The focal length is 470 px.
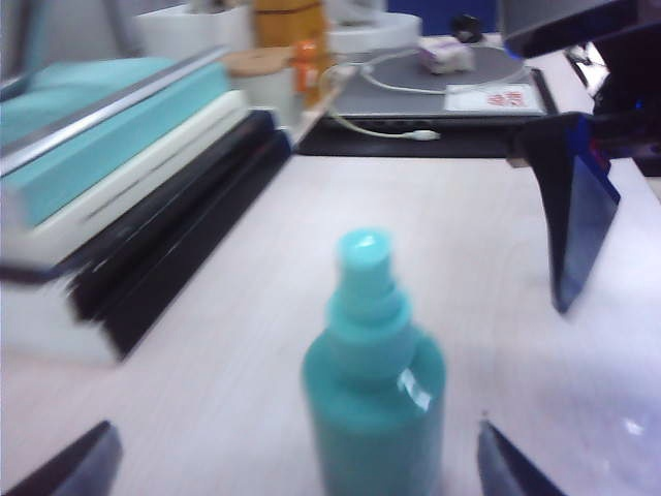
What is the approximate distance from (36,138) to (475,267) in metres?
0.274

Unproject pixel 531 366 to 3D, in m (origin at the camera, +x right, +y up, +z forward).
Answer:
(0.094, -0.057, 0.231)

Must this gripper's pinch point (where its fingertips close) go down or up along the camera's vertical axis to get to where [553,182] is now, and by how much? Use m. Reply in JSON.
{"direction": "up", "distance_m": 0.067}

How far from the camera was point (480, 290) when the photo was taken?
0.921 ft

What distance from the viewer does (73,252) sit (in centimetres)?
26.4

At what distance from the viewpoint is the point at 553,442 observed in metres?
0.196

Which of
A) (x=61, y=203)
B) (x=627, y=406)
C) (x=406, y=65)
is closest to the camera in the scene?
(x=627, y=406)

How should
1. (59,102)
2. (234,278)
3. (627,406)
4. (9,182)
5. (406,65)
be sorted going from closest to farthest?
(627,406) < (9,182) < (234,278) < (59,102) < (406,65)

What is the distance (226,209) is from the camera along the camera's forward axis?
36.3 cm

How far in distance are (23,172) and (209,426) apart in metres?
0.164

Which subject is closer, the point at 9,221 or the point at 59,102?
the point at 9,221

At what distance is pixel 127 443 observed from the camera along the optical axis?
0.218m

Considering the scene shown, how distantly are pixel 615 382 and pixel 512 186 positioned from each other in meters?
0.201

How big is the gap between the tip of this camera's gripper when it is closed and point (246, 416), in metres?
0.139

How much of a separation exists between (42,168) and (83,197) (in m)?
0.027

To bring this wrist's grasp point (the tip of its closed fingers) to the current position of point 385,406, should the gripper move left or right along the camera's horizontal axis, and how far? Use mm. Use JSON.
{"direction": "right", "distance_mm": 23}

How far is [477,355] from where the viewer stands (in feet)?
0.783

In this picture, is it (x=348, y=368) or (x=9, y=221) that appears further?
(x=9, y=221)

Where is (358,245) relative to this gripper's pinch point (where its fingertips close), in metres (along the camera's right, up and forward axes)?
(0.014, 0.039, 0.030)

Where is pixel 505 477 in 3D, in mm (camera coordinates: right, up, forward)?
(28, -39, 80)

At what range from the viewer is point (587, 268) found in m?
0.202

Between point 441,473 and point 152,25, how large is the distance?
1.869 feet

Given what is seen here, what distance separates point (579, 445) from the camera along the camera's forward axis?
19.4cm

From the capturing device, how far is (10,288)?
9.62 inches

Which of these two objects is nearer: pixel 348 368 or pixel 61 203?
pixel 348 368

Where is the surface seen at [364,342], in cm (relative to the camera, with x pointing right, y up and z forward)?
(0.7, -2.6, 12.9)

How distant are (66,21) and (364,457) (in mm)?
618
